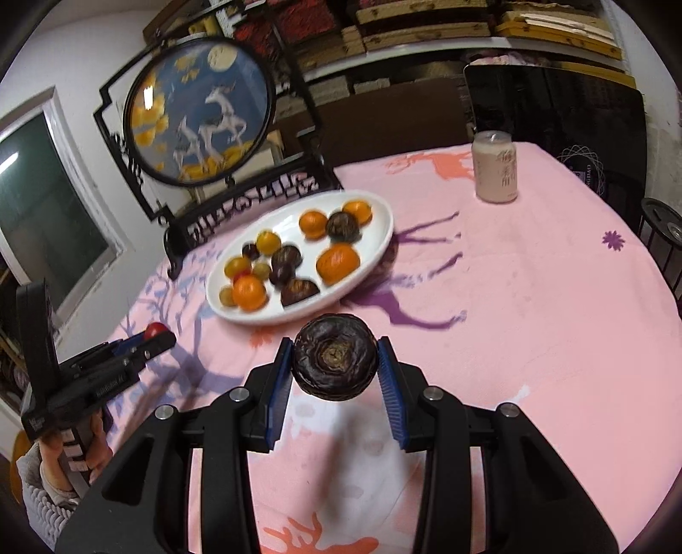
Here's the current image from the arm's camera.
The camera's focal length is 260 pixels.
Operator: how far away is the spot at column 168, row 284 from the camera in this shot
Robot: 18.2 inches
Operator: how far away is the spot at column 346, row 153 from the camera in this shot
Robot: 42.5 inches
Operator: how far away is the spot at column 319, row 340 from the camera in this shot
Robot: 4.3 inches
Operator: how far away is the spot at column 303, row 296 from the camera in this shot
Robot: 9.8 inches
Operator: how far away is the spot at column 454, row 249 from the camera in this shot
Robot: 10.3 inches
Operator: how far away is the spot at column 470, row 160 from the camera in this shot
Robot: 16.5 inches
